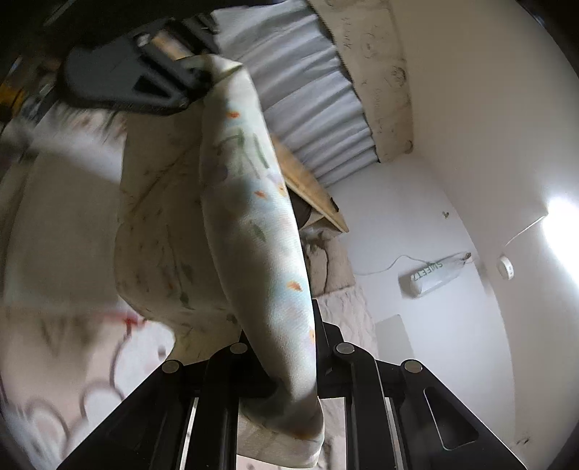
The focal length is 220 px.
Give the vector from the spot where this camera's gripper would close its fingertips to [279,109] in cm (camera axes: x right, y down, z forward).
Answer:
(-4.3, -56.6, 60.6)

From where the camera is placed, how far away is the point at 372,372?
63 millimetres

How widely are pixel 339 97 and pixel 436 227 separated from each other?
0.839m

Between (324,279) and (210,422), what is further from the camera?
(324,279)

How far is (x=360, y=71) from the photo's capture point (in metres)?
0.620

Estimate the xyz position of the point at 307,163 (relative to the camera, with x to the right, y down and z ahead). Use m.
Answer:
(0.088, -0.428, 1.081)

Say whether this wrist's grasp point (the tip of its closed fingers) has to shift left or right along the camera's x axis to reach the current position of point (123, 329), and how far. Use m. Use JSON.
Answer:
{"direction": "left", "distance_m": 0.318}

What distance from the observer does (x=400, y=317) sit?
1052 mm

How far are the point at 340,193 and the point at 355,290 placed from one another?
25.93 inches

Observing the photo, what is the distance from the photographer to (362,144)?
104.9cm

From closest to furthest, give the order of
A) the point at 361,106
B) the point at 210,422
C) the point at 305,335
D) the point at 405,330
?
the point at 210,422 → the point at 305,335 → the point at 361,106 → the point at 405,330

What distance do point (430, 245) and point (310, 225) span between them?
2.194 ft

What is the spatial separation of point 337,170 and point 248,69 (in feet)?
2.610

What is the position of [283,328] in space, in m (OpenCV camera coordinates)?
(-0.002, 0.027, 0.071)

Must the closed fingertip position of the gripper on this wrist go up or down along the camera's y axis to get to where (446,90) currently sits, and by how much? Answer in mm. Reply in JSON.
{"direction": "up", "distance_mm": 565}

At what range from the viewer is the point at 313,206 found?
0.884 metres

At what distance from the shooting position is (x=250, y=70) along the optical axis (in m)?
0.548

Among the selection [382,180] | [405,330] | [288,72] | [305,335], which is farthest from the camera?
[382,180]

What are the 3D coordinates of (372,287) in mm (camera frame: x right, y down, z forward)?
(454, 219, 1159)

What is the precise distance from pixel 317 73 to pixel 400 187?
82.4cm

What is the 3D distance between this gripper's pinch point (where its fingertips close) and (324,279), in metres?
0.848

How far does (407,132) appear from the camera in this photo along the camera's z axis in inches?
39.00

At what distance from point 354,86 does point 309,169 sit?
0.516 meters

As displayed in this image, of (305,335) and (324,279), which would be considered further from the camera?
(324,279)

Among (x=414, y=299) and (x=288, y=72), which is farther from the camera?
(x=414, y=299)

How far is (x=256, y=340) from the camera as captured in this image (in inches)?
2.82

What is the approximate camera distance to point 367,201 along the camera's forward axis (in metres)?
1.256
